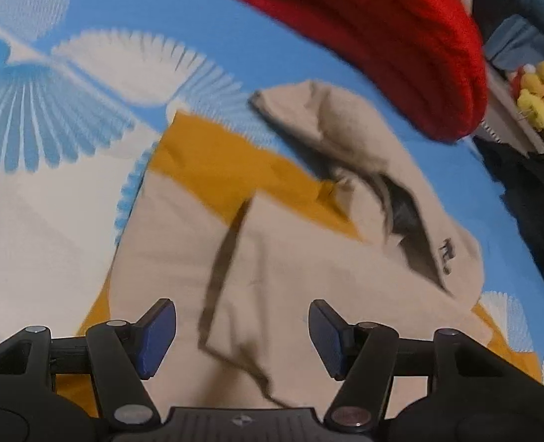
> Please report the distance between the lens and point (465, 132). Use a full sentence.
Point (465, 132) appears at a camera distance of 68.3 centimetres.
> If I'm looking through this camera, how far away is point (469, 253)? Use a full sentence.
Point (469, 253) is at a depth of 42.7 centimetres.
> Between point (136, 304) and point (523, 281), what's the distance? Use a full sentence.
From point (136, 304) to point (523, 281) it is 78.2 centimetres.
